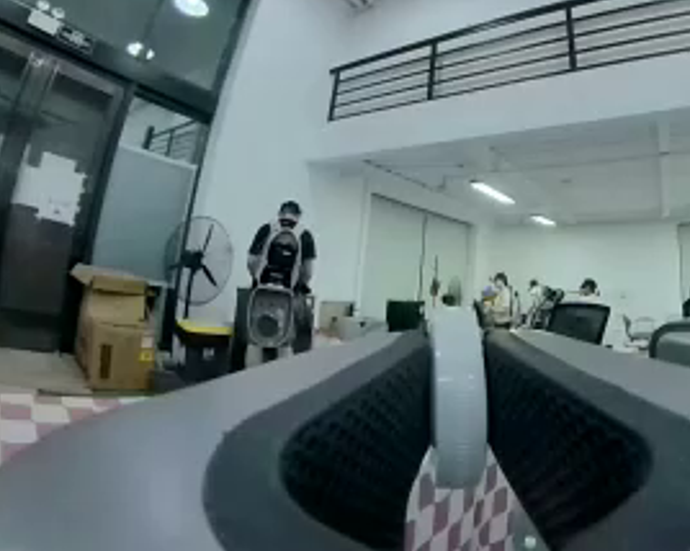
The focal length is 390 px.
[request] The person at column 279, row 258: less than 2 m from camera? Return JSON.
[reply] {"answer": false}
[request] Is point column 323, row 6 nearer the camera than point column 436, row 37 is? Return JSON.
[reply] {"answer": false}
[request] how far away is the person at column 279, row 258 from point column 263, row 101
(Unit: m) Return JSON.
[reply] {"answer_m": 1.99}
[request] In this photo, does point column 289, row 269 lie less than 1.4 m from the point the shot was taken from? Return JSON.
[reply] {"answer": false}
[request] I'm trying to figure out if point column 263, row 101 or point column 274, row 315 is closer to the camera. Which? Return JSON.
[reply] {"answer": "point column 274, row 315"}
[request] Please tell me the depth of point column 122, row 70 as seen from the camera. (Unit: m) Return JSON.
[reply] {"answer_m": 3.27}
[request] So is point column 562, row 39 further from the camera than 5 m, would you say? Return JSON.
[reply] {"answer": false}
